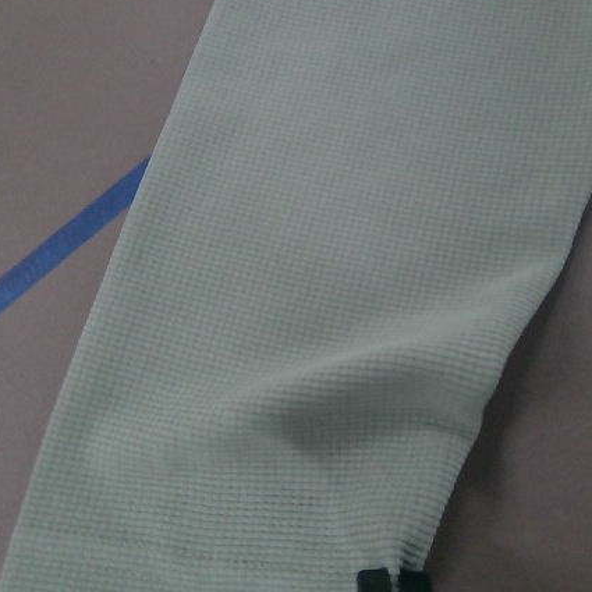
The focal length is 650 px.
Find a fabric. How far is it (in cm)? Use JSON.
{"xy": [399, 105], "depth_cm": 20.8}
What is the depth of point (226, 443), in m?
0.179
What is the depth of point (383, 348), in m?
0.175
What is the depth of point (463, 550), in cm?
16.8
